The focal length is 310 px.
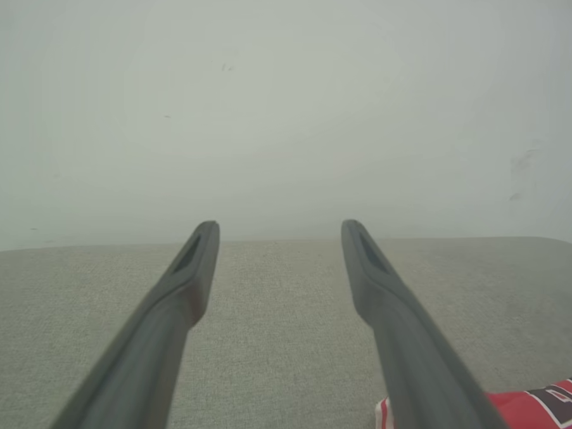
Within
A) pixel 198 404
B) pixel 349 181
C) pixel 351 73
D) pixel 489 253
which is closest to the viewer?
pixel 198 404

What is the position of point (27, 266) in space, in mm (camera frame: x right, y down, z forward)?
(-334, 67, 399)

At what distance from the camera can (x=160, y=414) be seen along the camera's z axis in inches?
2.47

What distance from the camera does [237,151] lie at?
623 mm

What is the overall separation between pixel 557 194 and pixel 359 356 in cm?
88.3

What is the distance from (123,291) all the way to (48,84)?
421 millimetres

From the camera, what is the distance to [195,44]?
0.535 m

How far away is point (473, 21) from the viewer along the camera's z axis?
0.594 metres

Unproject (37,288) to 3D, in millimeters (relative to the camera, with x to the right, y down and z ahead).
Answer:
(-285, 85, 356)

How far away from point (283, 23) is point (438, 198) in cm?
52.5

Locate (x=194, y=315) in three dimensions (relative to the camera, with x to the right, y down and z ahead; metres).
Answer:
(-0.024, 0.027, 0.083)

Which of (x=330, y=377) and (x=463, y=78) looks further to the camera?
(x=463, y=78)

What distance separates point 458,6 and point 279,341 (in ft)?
2.263

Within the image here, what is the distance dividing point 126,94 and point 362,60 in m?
0.443

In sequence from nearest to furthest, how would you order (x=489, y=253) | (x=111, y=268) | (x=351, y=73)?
(x=111, y=268) → (x=489, y=253) → (x=351, y=73)

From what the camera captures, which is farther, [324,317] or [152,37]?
[152,37]

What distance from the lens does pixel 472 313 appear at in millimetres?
352

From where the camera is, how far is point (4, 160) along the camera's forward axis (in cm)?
56.5

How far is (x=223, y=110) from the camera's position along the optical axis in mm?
587

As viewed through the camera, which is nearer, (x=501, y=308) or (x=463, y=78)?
(x=501, y=308)

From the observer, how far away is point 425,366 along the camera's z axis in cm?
6.0

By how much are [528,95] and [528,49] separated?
101 mm

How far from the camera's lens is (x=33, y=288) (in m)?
0.356
